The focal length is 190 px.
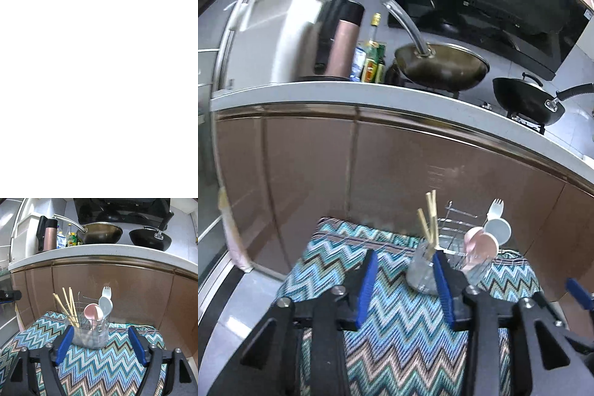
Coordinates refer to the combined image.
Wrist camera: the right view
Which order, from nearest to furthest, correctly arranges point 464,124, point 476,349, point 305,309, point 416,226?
point 476,349
point 305,309
point 464,124
point 416,226

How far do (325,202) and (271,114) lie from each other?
27.3 centimetres

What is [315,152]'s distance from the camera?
15.60 inches

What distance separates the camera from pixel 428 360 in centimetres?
20.6

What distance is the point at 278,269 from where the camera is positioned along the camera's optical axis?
0.651 m

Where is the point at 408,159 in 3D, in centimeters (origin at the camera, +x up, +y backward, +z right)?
(8.0, -38.7, 2.5)

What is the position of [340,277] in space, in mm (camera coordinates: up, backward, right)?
(-151, -324, -108)

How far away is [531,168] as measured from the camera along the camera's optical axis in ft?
1.176

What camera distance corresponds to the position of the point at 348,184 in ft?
1.410

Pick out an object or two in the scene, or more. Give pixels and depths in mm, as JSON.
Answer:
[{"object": "spoons", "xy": [481, 244], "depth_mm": 278}, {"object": "chopsticks", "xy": [432, 218], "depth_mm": 285}, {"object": "holder", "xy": [423, 271], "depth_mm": 296}, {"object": "cloth", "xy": [402, 320], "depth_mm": 270}]

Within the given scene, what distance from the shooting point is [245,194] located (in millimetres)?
475

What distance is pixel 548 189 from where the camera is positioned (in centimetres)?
37.7

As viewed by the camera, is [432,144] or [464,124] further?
[432,144]

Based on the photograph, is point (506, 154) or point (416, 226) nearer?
point (506, 154)

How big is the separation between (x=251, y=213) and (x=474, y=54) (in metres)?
0.865

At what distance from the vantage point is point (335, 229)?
439 millimetres

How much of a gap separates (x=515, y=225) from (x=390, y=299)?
1.277 feet

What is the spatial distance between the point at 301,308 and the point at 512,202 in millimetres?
483
